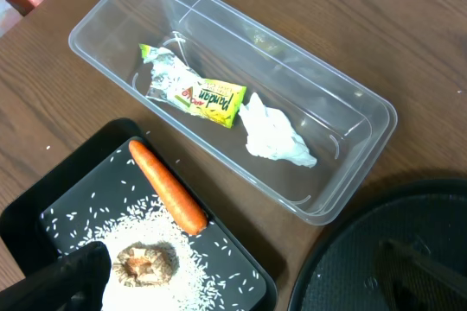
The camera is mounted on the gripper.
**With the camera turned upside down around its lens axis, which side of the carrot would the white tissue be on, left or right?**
Left

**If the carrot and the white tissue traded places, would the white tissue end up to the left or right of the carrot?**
Left

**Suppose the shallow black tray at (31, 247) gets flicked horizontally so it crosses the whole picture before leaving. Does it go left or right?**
Right

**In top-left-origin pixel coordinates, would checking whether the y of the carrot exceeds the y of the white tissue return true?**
Yes

